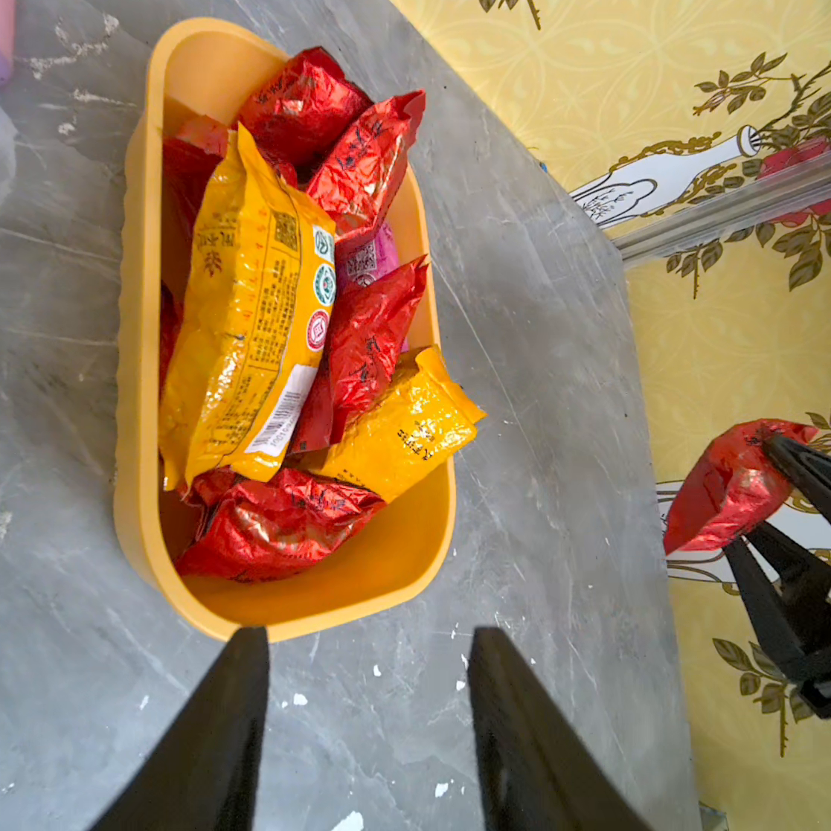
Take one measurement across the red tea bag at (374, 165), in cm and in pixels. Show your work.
True span ≈ 3.6 cm
Edges: (333, 146), (402, 178)
Span in pixels = sqrt((402 - 333)^2 + (178 - 146)^2) = 76 px
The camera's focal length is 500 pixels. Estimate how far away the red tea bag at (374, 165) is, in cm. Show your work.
Distance = focal length * true span / span in pixels = 500 * 3.6 / 76 = 23.7 cm
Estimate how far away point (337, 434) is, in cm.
19.1
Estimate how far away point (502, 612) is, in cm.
38.4
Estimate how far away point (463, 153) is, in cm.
50.0
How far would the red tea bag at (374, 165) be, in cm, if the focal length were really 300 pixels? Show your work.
Distance = focal length * true span / span in pixels = 300 * 3.6 / 76 = 14.2 cm
